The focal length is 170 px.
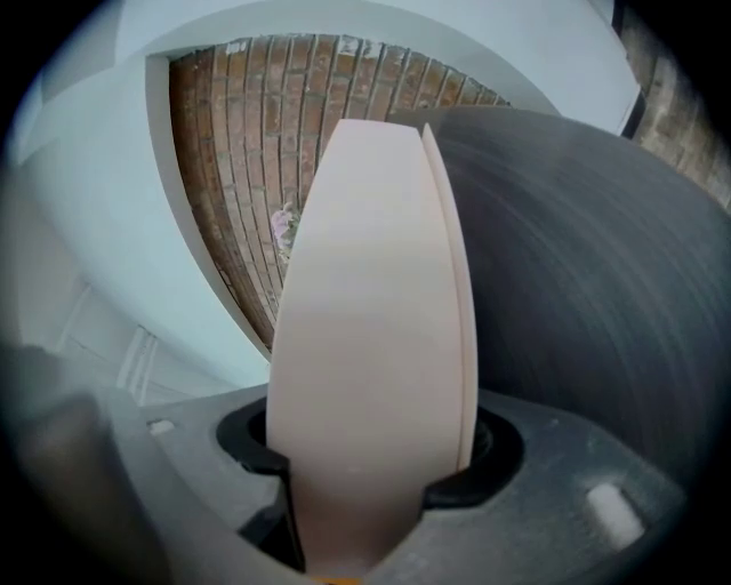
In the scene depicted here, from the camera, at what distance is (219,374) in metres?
2.157

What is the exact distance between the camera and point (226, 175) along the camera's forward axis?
0.429 m

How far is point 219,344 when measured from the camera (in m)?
1.199

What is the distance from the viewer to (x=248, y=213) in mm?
555

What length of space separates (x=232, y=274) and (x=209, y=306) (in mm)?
241

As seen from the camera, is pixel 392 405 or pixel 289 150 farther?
pixel 289 150

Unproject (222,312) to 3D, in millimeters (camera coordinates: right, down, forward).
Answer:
(-840, 115, 829)

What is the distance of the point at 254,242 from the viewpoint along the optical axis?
664 mm

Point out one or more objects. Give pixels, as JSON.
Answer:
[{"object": "pale flat box", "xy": [371, 286]}]

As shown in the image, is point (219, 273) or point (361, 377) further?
point (219, 273)

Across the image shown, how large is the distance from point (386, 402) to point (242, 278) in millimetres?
1026

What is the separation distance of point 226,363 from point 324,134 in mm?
2398

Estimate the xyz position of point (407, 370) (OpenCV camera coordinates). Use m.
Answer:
(0.019, 0.036, 0.075)

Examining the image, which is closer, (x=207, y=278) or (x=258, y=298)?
(x=207, y=278)

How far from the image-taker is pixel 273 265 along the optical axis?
0.776m

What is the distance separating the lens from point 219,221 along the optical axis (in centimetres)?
55.4

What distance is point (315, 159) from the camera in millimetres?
448

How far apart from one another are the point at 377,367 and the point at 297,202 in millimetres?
650
